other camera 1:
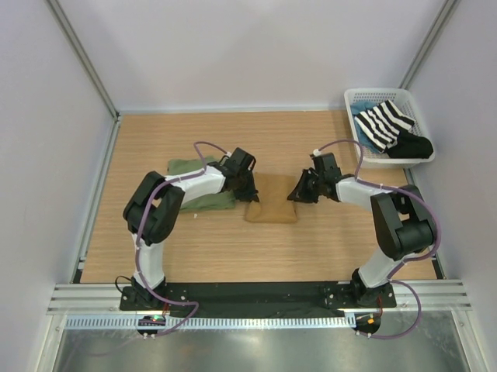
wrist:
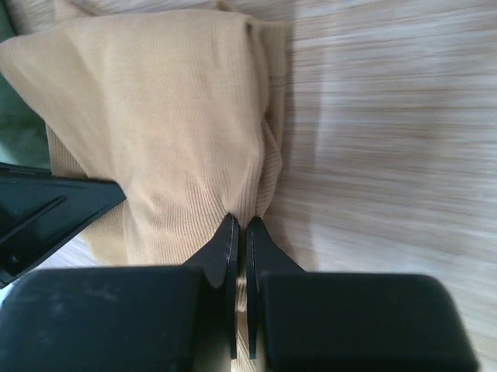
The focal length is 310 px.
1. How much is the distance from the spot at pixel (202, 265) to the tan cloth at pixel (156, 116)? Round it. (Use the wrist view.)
about 4in
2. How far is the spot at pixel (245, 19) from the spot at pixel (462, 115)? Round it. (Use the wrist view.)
about 3in
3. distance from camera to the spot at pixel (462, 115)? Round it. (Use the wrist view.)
about 4in
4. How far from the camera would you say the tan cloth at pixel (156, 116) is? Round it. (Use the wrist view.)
about 6in
